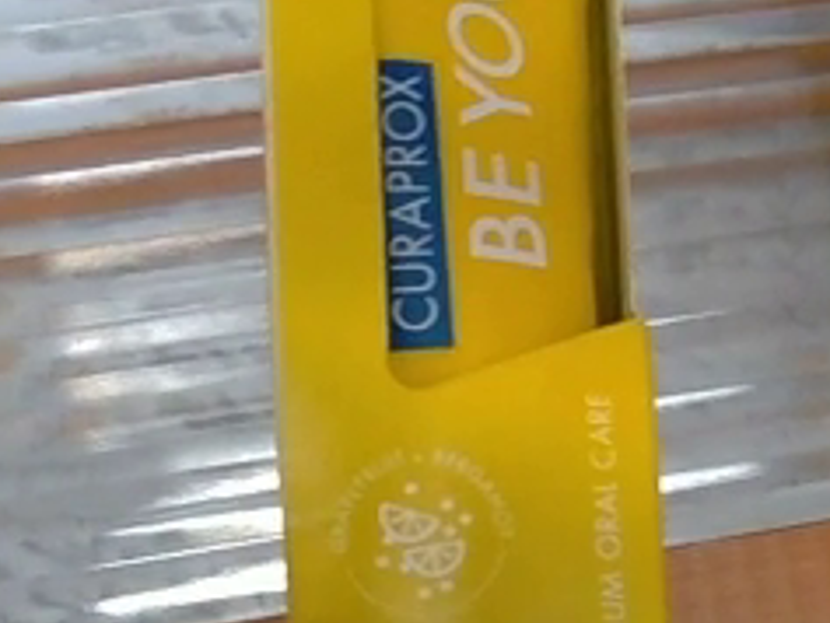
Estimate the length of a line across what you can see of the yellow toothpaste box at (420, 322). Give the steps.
True span ≈ 3.9 cm
Edge pixels: (278, 329), (631, 312)
Span in pixels = √((631 - 278)² + (329 - 312)²) = 353 px
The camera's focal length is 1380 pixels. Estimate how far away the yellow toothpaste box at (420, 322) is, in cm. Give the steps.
Depth = focal length · true span / span in pixels = 1380 · 3.9 / 353 = 15.2 cm
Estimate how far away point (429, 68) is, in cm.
15.0
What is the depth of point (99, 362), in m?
0.318
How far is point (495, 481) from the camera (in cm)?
13.9
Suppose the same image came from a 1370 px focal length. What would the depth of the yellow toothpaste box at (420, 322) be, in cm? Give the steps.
Depth = focal length · true span / span in pixels = 1370 · 3.9 / 353 = 15.1 cm
